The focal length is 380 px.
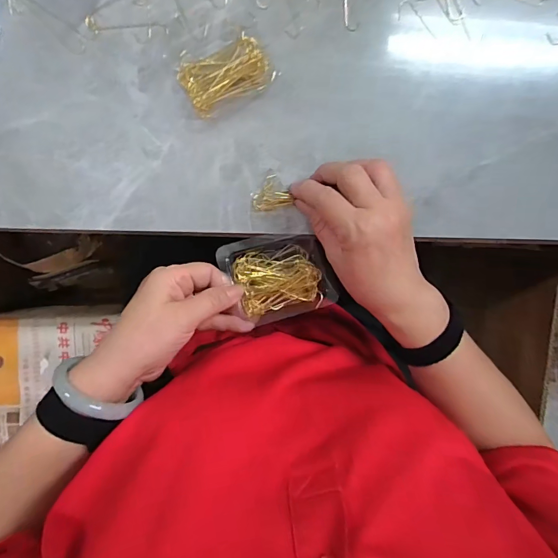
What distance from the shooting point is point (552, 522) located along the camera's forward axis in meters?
0.27

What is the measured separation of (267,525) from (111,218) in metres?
0.25

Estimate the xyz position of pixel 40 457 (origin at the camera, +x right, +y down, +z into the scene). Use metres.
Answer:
(-0.172, 0.129, 0.277)

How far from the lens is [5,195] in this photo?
31.4 cm

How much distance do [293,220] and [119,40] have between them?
200 mm

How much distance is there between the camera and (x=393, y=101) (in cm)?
33.5

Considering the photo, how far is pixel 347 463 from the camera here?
0.23 metres

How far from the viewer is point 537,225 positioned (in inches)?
14.51

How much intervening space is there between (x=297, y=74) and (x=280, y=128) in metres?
0.05

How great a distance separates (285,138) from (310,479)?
0.26 metres

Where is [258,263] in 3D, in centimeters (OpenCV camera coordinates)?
(-1.8, -1.3, 34.0)

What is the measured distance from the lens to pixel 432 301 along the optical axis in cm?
31.6

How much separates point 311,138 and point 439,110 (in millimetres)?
114

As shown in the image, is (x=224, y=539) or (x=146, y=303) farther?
(x=146, y=303)

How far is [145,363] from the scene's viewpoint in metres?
0.28

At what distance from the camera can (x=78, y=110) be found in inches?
12.30

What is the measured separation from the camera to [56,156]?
0.32 m

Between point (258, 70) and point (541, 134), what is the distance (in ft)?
0.84

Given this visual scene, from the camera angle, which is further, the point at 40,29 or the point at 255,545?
the point at 40,29

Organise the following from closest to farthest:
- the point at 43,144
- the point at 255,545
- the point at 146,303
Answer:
1. the point at 255,545
2. the point at 146,303
3. the point at 43,144

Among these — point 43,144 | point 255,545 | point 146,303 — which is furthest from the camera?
point 43,144

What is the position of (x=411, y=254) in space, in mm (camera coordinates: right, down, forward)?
(108, -20, 312)
